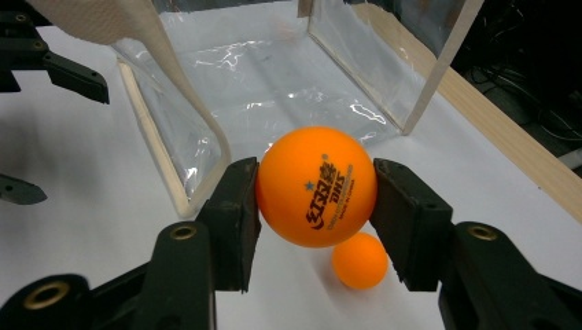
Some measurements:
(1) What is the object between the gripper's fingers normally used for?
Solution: It is normally used for playing table tennis.
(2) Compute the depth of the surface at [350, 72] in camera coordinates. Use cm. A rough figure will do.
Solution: 37
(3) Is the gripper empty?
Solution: No, it isn't empty.
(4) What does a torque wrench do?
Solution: It tightens a bolt or nut to a specific torque.
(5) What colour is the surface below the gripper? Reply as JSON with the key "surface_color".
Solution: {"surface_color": "white"}
